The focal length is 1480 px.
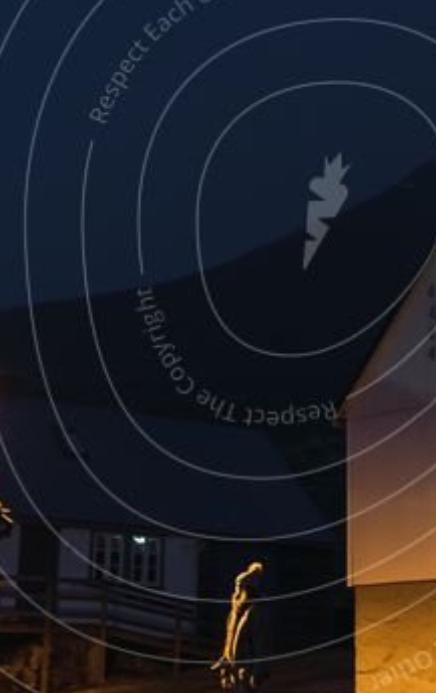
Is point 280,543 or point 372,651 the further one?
point 280,543

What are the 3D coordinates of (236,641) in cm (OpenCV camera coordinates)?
(21, 329, 1676)

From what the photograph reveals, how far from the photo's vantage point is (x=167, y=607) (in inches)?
1686

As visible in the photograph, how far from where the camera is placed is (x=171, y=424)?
54.6 meters

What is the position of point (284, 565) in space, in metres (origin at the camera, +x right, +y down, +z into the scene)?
(2.26, 7.38, 50.38)

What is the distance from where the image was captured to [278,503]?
5214 cm

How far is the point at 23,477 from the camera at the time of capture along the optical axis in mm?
44386

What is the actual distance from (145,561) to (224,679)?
29325mm

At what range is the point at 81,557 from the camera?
44.4 metres

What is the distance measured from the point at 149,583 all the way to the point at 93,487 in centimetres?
344

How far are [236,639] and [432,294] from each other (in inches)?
485

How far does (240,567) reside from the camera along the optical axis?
4853 cm

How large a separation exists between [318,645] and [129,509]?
7298 millimetres

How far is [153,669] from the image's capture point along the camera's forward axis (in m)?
40.2

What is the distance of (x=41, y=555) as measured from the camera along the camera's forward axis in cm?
4438

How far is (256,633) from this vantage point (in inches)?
663

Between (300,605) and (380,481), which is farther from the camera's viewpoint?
(300,605)

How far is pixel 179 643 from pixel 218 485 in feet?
36.2

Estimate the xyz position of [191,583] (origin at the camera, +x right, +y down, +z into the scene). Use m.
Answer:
(-0.79, 7.36, 46.70)

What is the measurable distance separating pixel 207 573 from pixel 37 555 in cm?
617

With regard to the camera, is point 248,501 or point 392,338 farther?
point 248,501
